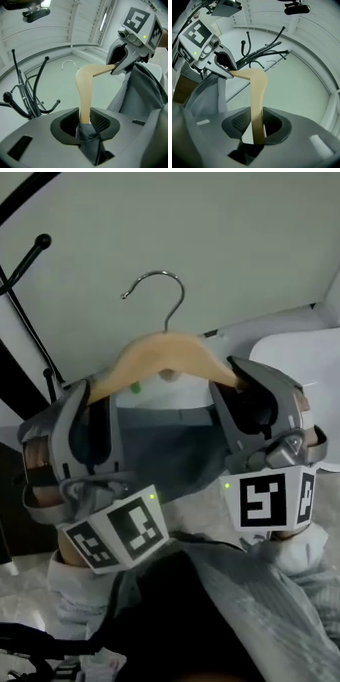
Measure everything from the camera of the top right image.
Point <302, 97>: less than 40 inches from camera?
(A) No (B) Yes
(B) Yes
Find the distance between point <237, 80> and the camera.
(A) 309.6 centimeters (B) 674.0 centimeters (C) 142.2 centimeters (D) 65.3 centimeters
(D) 65.3 centimeters
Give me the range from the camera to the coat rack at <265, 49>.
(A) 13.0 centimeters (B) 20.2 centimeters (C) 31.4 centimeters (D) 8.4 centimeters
(C) 31.4 centimeters
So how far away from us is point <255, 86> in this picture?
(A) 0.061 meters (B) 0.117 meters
(B) 0.117 meters
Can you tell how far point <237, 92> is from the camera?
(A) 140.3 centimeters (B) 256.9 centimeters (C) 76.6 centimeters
(C) 76.6 centimeters
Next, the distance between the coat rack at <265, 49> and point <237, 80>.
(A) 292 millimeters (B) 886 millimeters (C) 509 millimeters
(C) 509 millimeters
